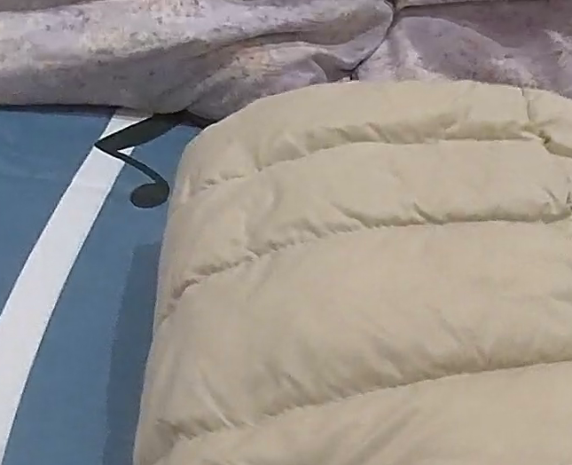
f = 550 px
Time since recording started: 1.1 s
(1) I'd like the distance from the camera to the cream quilted puffer jacket at pixel (420, 338).
Solution: 13.3 centimeters
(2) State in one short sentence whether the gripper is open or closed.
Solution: No gripper is visible in the photo, so it can't be said whether it is open or closed.
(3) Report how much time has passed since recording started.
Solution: 1.1 seconds
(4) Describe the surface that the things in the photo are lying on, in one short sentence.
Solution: They are lying on a blue fabric surface with a curved white stripe and a dark music-note-like print.
(5) Nearer to camera: the spot at (551, 341), or the spot at (70, 397)?
Solution: The spot at (551, 341)
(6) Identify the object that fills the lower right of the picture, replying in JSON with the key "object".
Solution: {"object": "cream quilted puffer item"}
